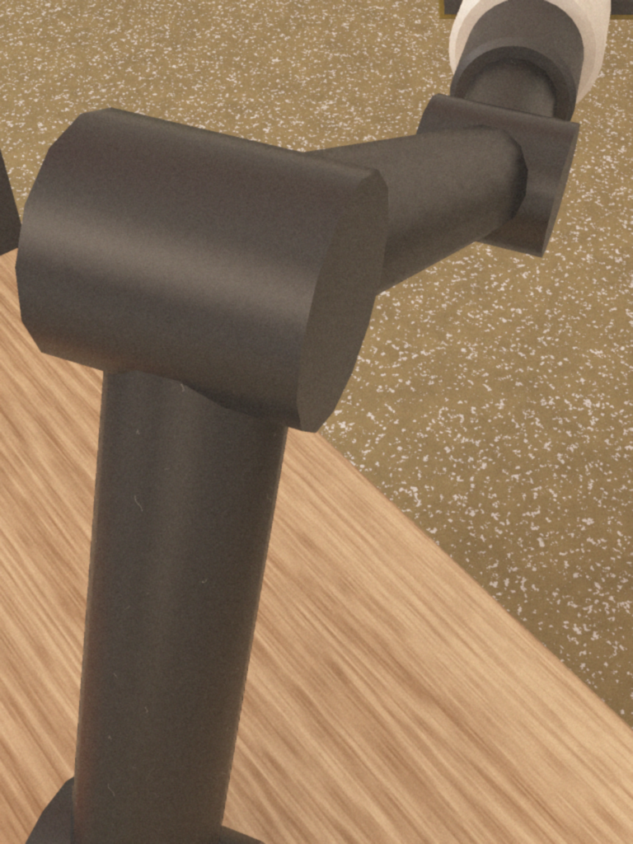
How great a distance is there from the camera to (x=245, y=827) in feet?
1.342

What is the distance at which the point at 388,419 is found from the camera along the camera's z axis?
141.9 centimetres

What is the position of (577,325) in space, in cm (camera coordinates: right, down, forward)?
(40.5, -14.9, 154.3)

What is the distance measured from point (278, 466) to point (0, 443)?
34.5cm

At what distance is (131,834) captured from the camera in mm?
264

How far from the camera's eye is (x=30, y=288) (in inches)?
7.94

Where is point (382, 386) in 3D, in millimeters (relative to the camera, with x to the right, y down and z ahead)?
(96, -53, 1460)

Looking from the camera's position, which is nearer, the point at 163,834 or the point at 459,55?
the point at 163,834

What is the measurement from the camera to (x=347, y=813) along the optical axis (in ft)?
1.354

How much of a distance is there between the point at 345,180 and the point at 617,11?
0.429 m

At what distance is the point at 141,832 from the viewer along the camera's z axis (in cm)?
26.4

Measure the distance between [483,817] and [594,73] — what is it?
36.7 cm

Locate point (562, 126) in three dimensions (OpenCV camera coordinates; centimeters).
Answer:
(10.1, -12.1, 40.7)

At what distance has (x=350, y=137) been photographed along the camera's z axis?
1.858 m

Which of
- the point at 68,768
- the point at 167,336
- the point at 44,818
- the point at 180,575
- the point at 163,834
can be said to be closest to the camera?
the point at 167,336

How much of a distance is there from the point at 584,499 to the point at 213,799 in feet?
3.706

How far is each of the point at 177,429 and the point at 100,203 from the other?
0.049 metres

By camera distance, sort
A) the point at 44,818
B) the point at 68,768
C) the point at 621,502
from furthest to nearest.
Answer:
the point at 621,502, the point at 68,768, the point at 44,818

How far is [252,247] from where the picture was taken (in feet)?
0.613

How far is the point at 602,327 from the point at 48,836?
54.36 inches

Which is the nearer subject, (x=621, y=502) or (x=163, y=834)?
(x=163, y=834)

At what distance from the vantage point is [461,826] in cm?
41.0
